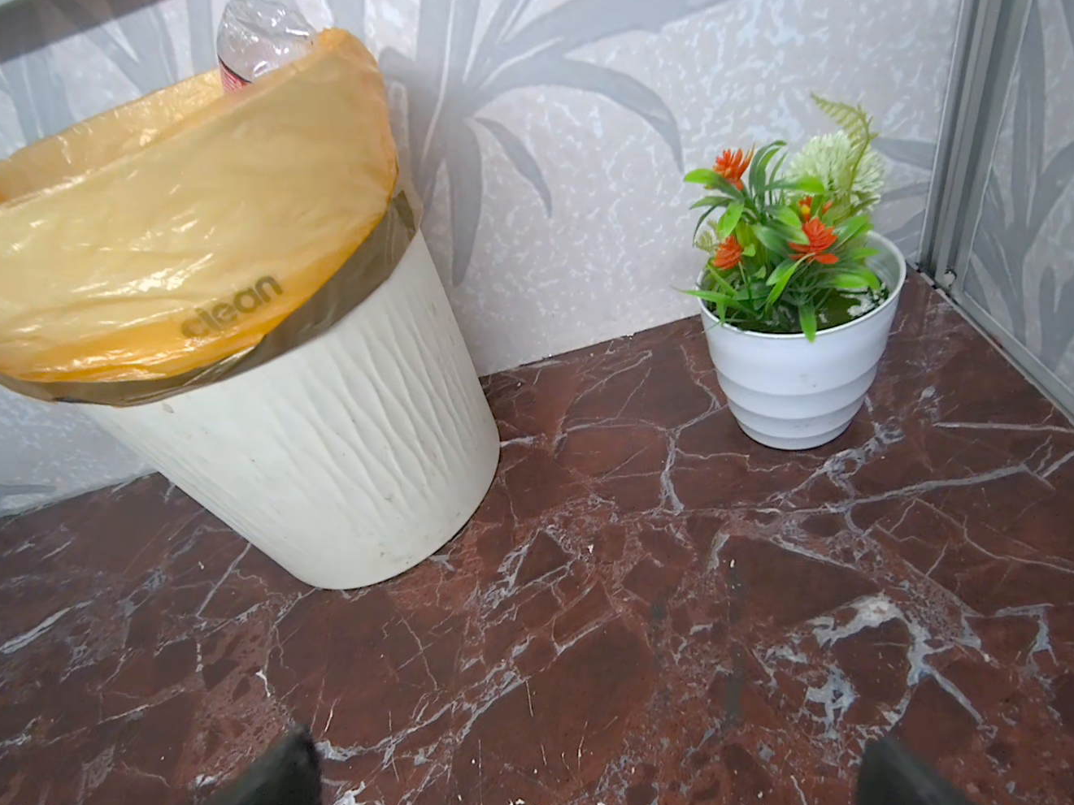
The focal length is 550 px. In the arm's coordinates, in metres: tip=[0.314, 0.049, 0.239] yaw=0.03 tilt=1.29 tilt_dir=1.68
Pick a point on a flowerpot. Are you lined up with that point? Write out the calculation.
Flowerpot: at (793, 381)
Spot straight below the gripper: below the picture
Offset right in the picture ≈ 0.105 m
Offset up in the picture ≈ 0.249 m
Picture right, in the arm's axes = (cos(yaw), sin(yaw)) = (cos(0.03), sin(0.03)) = (1.000, 0.030)
Picture up, in the arm's axes = (-sin(yaw), cos(yaw)) = (-0.030, 1.000)
Move = offset right × picture right + offset up × picture up = 0.105 × (1.000, 0.030) + 0.249 × (-0.030, 1.000) = (0.098, 0.252) m
Goal = tip + move = (0.314, 0.049) + (0.098, 0.252) = (0.412, 0.301) m
Distance to move = √(0.098² + 0.252²) = 0.270 m
Lined up (within 0.02 m)? 0.270 ≥ 0.02, so no
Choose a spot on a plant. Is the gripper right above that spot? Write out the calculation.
Plant: at (788, 276)
Spot straight below the gripper: below the picture
Offset right in the picture ≈ 0.101 m
Offset up in the picture ≈ 0.244 m
Picture right, in the arm's axes = (cos(yaw), sin(yaw)) = (cos(0.03), sin(0.03)) = (1.000, 0.030)
Picture up, in the arm's axes = (-sin(yaw), cos(yaw)) = (-0.030, 1.000)
Move = offset right × picture right + offset up × picture up = 0.101 × (1.000, 0.030) + 0.244 × (-0.030, 1.000) = (0.094, 0.247) m
Goal = tip + move = (0.314, 0.049) + (0.094, 0.247) = (0.408, 0.296) m
Distance to move = √(0.094² + 0.247²) = 0.264 m
Lined up (within 0.02 m)? 0.264 ≥ 0.02, so no
